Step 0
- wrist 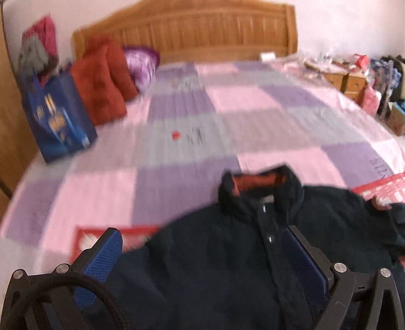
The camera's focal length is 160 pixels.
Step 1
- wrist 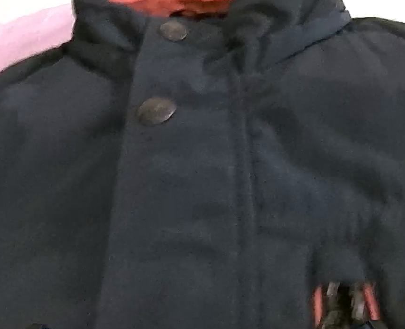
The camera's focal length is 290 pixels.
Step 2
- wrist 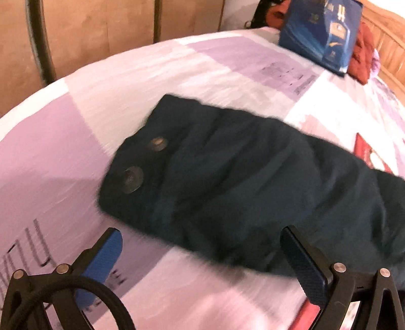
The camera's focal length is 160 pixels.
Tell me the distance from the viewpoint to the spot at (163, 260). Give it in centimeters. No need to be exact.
12cm
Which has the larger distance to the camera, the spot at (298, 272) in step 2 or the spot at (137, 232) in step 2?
The spot at (137, 232) in step 2
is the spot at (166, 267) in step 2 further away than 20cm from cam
No
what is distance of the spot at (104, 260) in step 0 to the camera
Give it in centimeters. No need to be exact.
7cm
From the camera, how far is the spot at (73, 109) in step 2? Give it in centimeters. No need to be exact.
22cm
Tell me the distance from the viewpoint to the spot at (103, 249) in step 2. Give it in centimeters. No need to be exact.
7cm
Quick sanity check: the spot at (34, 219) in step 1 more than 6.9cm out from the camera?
Yes
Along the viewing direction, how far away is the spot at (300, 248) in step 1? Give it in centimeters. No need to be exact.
11cm
